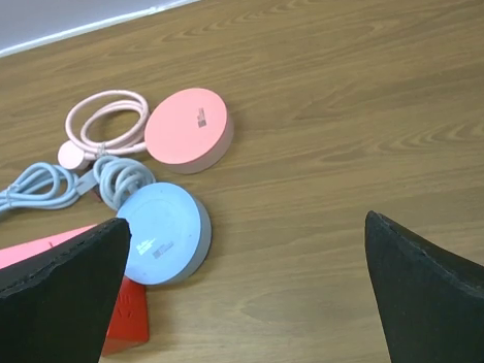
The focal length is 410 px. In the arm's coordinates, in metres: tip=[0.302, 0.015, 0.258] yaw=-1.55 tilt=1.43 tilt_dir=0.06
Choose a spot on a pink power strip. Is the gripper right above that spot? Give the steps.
Pink power strip: pixel (4, 257)
Spot straight below the gripper: (343, 335)
Gap right in the image ≈ -0.337 m
Gap up in the image ≈ 0.088 m
Image right, in the arm's axes = (cos(yaw), sin(yaw)) = (cos(-1.55), sin(-1.55)) = (0.021, -1.000)
Image up, in the arm's axes = (-sin(yaw), cos(yaw)) = (1.000, 0.021)
Move = gap right × image right + gap up × image up = -0.337 × (0.021, -1.000) + 0.088 × (1.000, 0.021) = (0.081, 0.339) m
Goal = tip + move = (0.302, 0.015) + (0.081, 0.339) = (0.383, 0.354) m
Length of the move = √(0.081² + 0.339²) = 0.349 m
Lined up (within 0.02 m)? 0.349 ≥ 0.02, so no
